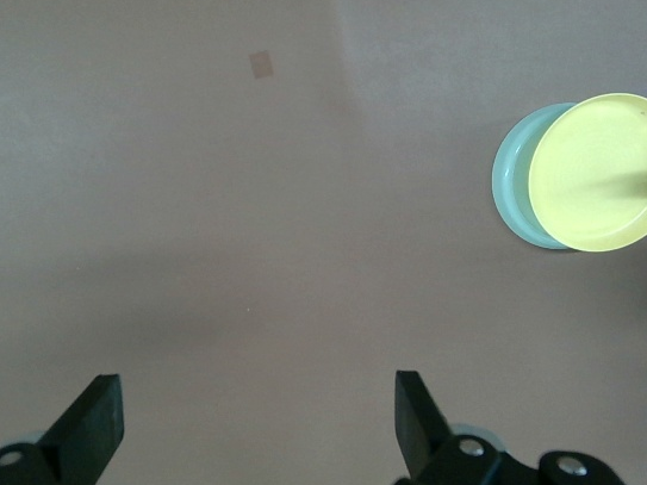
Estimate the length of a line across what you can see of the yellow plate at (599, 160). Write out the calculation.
Actual span ≈ 18.0 cm
Opposite edges: (598, 97), (598, 250)
Span in pixels = 250 − 97 = 153 px
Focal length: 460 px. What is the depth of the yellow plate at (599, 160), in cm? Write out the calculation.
Distance = focal length × actual span ÷ span in pixels = 460 × 18.0 ÷ 153 = 54.1 cm
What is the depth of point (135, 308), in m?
0.591
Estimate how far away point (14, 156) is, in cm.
56.8
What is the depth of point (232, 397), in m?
0.605
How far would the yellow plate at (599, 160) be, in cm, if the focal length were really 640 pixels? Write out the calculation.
Distance = focal length × actual span ÷ span in pixels = 640 × 18.0 ÷ 153 = 75.3 cm
